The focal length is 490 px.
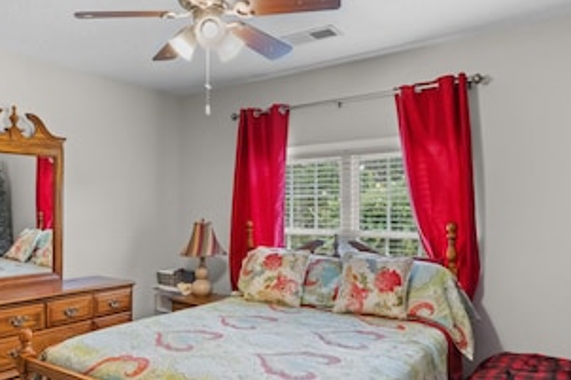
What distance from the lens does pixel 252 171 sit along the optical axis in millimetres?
4228

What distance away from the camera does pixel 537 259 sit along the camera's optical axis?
10.8 ft

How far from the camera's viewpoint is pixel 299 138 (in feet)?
13.6

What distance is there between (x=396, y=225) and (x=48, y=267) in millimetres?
2619

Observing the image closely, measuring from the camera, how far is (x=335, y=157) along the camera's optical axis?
13.3ft

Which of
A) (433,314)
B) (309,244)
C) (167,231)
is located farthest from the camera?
(167,231)

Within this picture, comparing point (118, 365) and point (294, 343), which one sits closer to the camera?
point (118, 365)

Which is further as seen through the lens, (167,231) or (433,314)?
(167,231)

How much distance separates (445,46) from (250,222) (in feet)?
6.32

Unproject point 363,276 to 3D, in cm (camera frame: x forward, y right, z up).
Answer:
(325, 46, -56)

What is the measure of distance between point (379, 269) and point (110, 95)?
8.62 feet

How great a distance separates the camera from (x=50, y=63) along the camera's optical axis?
360 cm

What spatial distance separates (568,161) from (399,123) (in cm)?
100

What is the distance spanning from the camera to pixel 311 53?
373 centimetres

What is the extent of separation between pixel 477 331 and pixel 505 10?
197 centimetres

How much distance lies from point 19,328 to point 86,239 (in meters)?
1.15

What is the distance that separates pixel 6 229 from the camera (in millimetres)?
3234

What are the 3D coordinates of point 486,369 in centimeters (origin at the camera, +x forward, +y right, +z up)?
(305, 112, -105)

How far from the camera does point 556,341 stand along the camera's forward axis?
3224 millimetres

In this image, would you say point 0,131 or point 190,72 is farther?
point 190,72

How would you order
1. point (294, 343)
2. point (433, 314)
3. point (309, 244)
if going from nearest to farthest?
point (294, 343), point (433, 314), point (309, 244)

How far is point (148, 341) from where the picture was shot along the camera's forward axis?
7.74ft

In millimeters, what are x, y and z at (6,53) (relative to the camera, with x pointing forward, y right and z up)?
(3302, -2007, 975)
